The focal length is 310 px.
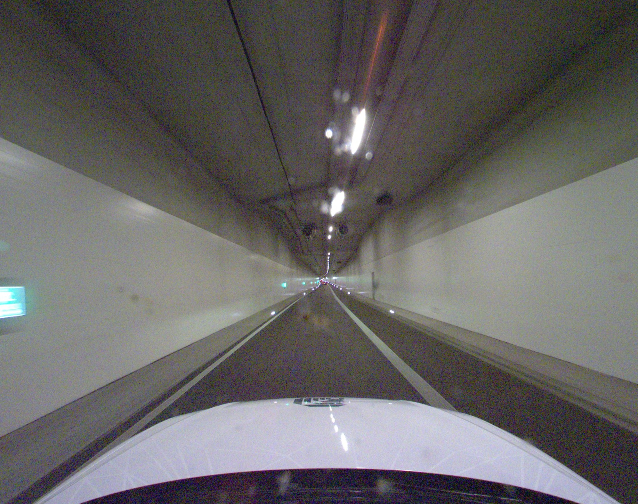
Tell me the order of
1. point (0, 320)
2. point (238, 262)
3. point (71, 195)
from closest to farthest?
point (0, 320) < point (71, 195) < point (238, 262)

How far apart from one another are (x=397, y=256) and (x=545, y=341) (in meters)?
11.1

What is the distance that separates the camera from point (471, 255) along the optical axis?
344 inches

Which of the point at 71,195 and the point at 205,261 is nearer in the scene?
the point at 71,195

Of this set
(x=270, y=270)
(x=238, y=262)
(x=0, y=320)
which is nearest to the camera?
(x=0, y=320)

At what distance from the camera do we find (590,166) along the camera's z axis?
16.5ft

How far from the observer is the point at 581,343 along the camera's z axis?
510 cm

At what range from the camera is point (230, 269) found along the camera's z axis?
37.0 feet

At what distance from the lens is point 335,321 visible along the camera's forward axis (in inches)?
470

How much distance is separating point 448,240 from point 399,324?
3167mm

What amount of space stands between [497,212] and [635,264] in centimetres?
337

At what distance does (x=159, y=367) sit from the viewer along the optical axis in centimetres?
567

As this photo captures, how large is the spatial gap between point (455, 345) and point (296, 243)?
88.4ft

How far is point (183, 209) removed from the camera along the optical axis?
7649 mm

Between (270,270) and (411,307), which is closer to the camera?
(411,307)

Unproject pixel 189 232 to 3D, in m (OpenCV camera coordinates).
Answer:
(-3.30, -0.48, 7.94)

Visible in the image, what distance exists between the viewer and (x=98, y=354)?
4292mm

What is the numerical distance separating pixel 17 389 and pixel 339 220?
21064 mm

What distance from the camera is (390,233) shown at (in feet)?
60.7

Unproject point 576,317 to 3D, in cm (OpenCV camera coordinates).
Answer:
(433, 110, 522)

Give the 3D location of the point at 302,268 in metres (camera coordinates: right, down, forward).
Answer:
(-2.74, 2.76, 50.29)

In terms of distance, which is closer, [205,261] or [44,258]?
[44,258]

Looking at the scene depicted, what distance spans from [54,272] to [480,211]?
28.8 ft
